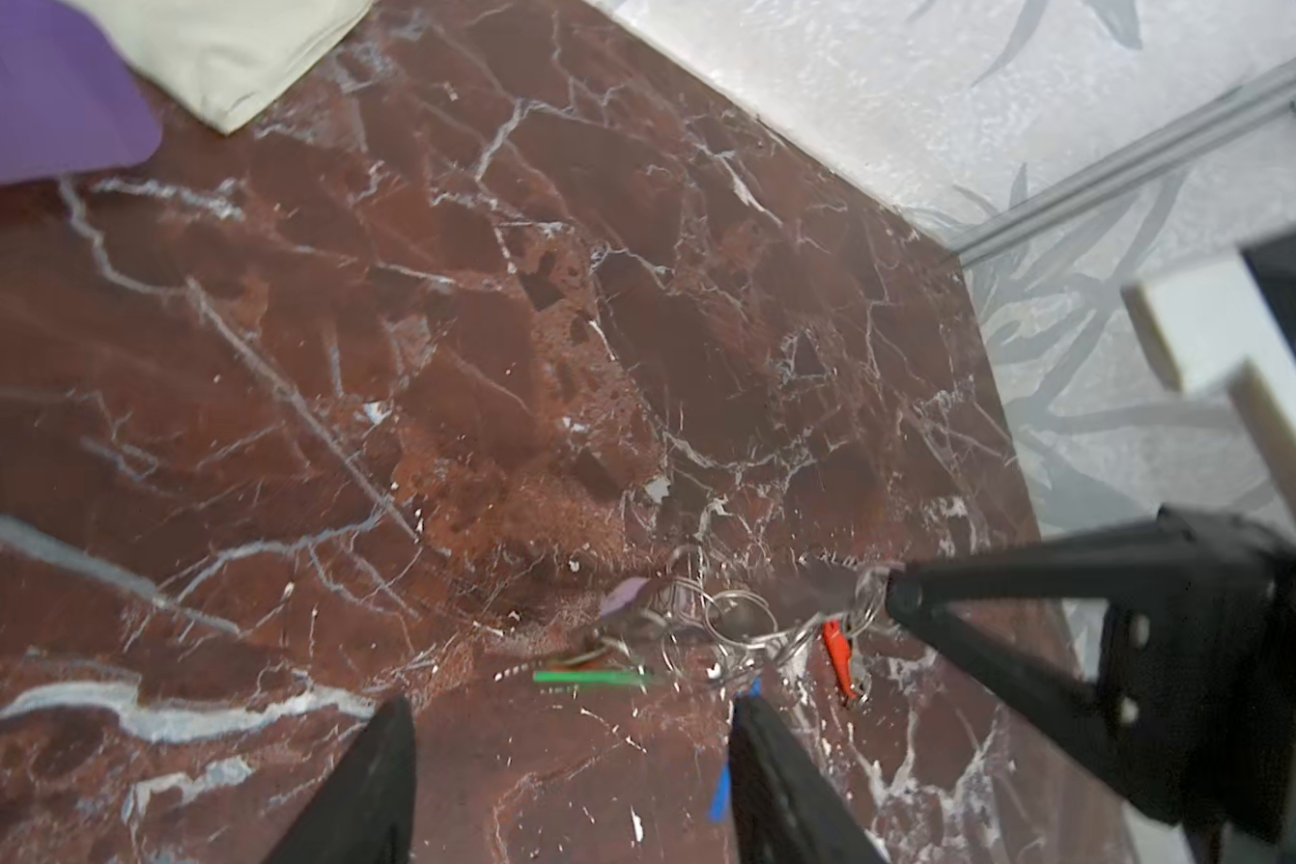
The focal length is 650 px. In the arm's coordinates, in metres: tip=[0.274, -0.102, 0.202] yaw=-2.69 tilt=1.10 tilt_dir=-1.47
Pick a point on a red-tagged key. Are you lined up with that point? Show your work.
Red-tagged key: at (832, 628)
Where the gripper would land if lowered vertically: (261, 762)
Offset right in the image ≈ 0.343 m
Offset up in the image ≈ 0.073 m
Image right, in the arm's axes = (cos(yaw), sin(yaw)) = (cos(-2.69), sin(-2.69)) = (-0.900, -0.436)
Image up, in the arm's axes = (-sin(yaw), cos(yaw)) = (0.436, -0.900)
Move = offset right × image right + offset up × image up = 0.343 × (-0.900, -0.436) + 0.073 × (0.436, -0.900) = (-0.277, -0.215) m
Goal = tip + move = (0.274, -0.102) + (-0.277, -0.215) = (-0.003, -0.317) m
Distance to move = √((-0.277)² + (-0.215)²) = 0.351 m
Lined up (within 0.02 m)? 0.351 ≥ 0.02, so no
